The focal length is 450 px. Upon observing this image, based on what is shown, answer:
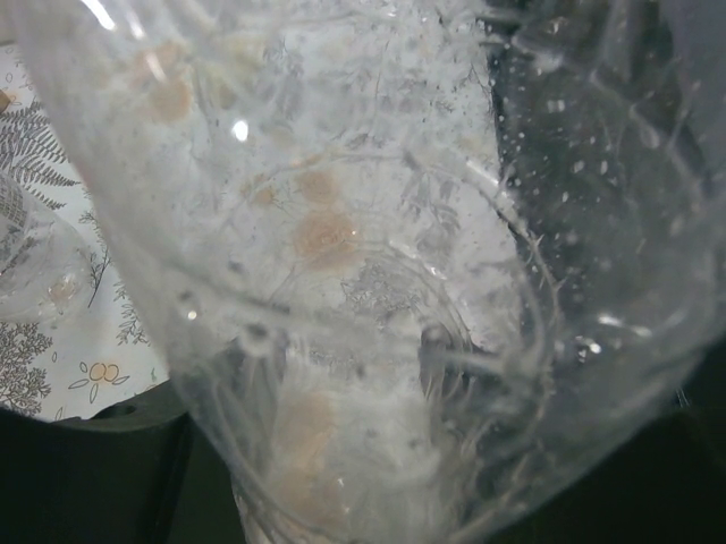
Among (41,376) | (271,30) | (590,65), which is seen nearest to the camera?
(41,376)

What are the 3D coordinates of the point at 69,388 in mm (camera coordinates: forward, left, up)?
(238, 154, -61)

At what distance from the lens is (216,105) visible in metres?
0.310

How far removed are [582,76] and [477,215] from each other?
0.470 feet

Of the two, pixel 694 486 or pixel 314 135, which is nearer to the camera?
pixel 694 486

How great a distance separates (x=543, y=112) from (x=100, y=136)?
307mm

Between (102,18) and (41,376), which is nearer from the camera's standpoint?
(41,376)

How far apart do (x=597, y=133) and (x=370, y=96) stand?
15.4 cm

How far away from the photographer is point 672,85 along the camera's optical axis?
0.305 m

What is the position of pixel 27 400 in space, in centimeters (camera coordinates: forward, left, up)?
(23.6, 17.6, -6.7)

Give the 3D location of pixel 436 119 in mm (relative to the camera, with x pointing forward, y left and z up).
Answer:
(302, -56, 107)

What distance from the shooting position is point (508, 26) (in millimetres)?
327

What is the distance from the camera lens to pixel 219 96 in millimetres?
313

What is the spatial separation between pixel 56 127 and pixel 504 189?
1.031ft

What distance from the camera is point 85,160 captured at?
300mm

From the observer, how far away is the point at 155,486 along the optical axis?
6.4 centimetres

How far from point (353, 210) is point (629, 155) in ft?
0.599

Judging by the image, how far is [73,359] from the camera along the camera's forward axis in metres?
0.244

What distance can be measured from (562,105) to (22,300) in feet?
1.151

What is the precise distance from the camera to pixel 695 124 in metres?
0.291

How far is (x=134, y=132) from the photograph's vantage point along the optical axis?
30.5 centimetres

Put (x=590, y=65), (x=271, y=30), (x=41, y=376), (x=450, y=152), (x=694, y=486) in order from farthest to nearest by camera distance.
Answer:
(x=271, y=30)
(x=590, y=65)
(x=450, y=152)
(x=41, y=376)
(x=694, y=486)

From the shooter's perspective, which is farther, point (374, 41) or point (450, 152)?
point (374, 41)
